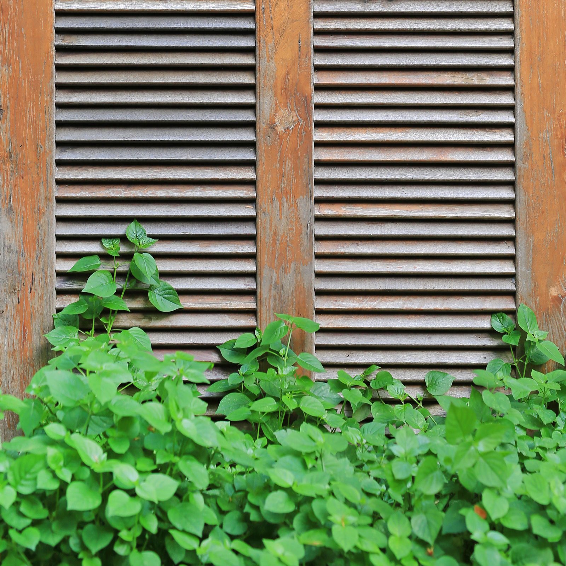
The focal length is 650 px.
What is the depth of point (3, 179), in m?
1.212
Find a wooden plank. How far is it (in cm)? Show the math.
Location: (157, 192)
Endpoints: (56, 191), (254, 192)
Apparent size = √((254 − 56)² + (192 − 191)²) = 198 px
Physical size ≈ 37.7 cm
Distance = focal length × physical size / apparent size = 650 × 37.7 / 198 = 123.8 cm
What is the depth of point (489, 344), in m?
1.238
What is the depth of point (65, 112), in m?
1.231
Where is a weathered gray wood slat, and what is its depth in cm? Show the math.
Location: (415, 193)
Endpoints: (314, 191), (513, 193)
Apparent size = √((513 − 314)² + (193 − 191)²) = 199 px
Physical size ≈ 38.3 cm
Distance = focal length × physical size / apparent size = 650 × 38.3 / 199 = 125.1 cm
